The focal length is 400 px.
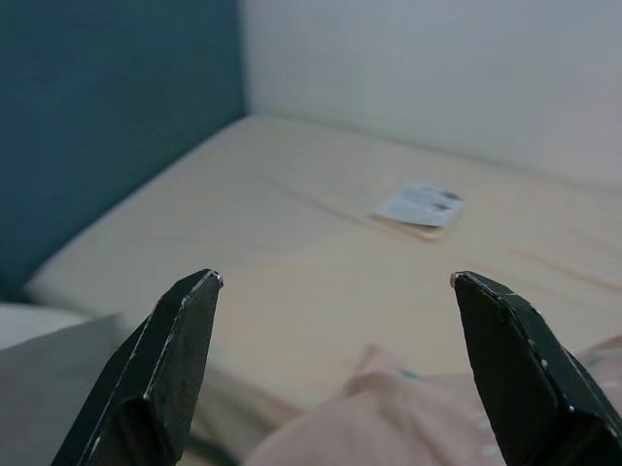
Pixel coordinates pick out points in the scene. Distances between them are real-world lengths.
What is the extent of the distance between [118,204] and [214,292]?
0.892 metres

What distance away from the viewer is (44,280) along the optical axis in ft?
2.583

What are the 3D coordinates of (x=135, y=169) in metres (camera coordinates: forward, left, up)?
(0.909, 0.408, 0.142)

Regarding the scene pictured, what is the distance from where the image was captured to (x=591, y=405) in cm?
6.5

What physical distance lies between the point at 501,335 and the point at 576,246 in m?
0.904

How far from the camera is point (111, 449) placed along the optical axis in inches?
2.47

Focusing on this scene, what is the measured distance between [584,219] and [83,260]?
3.527ft

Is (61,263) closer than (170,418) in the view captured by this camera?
No

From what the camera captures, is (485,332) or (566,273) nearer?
(485,332)

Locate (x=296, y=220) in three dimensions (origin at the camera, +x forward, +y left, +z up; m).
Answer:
(0.861, 0.036, 0.022)

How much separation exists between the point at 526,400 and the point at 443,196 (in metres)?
0.903

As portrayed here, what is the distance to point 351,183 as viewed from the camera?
96.9cm

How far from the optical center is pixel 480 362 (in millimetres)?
95

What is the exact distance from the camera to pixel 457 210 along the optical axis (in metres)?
0.893

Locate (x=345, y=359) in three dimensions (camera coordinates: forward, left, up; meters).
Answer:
(0.601, -0.049, -0.195)

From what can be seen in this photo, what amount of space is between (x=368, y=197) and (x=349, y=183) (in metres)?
0.068

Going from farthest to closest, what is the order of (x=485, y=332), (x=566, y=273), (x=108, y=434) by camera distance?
(x=566, y=273), (x=485, y=332), (x=108, y=434)

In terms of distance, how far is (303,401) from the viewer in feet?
1.808

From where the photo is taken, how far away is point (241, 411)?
1.998ft

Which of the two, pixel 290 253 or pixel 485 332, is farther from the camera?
pixel 290 253

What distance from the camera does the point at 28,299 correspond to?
31.43 inches

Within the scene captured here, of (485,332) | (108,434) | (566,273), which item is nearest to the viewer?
(108,434)

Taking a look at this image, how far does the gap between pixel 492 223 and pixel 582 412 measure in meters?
0.876
